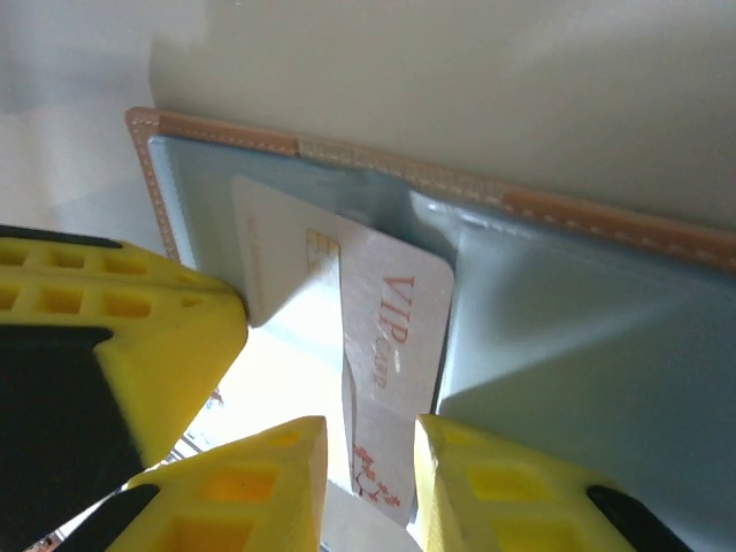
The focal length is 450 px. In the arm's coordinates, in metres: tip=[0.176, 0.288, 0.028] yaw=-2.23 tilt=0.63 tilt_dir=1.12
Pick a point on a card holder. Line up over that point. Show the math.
Card holder: at (591, 345)
Going straight down, the gripper lands at: (398, 406)
Offset right in the picture ≈ 0.032 m
Offset up in the picture ≈ 0.034 m
Picture right, in the arm's axes = (cos(yaw), sin(yaw)) = (cos(-2.23), sin(-2.23)) = (-0.612, -0.790)
Picture up, in the arm's axes = (-sin(yaw), cos(yaw)) = (0.790, -0.612)
Move = offset right × picture right + offset up × picture up = 0.032 × (-0.612, -0.790) + 0.034 × (0.790, -0.612) = (0.007, -0.046) m
New position = tip + move = (0.176, 0.288) + (0.007, -0.046) = (0.183, 0.242) m
Distance to move = √(0.007² + (-0.046)²) = 0.047 m
Lined up already (within 0.02 m)? 0.047 ≥ 0.02, so no
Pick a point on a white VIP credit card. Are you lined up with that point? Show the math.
White VIP credit card: at (353, 296)
Going straight down, the gripper lands at: (398, 406)
Offset right in the picture ≈ -0.013 m
Offset up in the picture ≈ 0.024 m
Picture right, in the arm's axes = (cos(yaw), sin(yaw)) = (cos(-2.23), sin(-2.23)) = (-0.612, -0.790)
Picture up, in the arm's axes = (-sin(yaw), cos(yaw)) = (0.790, -0.612)
Move = offset right × picture right + offset up × picture up = -0.013 × (-0.612, -0.790) + 0.024 × (0.790, -0.612) = (0.027, -0.004) m
New position = tip + move = (0.176, 0.288) + (0.027, -0.004) = (0.203, 0.284) m
Distance to move = √(0.027² + (-0.004)²) = 0.027 m
Lined up (within 0.02 m)? 0.027 ≥ 0.02, so no
